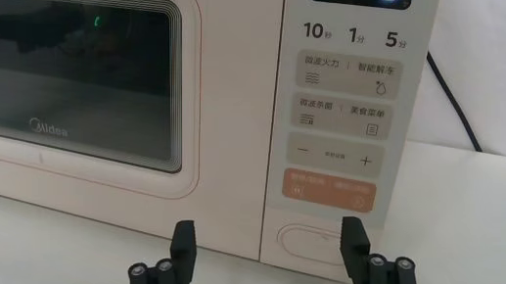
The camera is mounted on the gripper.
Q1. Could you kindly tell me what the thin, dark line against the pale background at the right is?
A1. It appears to be a dark cable or cord.

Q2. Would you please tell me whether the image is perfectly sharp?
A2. No, it is a little soft, and the smaller lettering is hard to read.

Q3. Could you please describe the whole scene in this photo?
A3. A light-coloured Midea microwave with a dark door window and a control panel stands on a white surface in front of a pale wall. The photo is tilted, and two black gripper fingers reach in from the bottom edge. A dark cable runs down behind the appliance on the right.

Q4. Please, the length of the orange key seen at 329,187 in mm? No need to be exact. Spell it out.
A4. fifty-eight millimetres

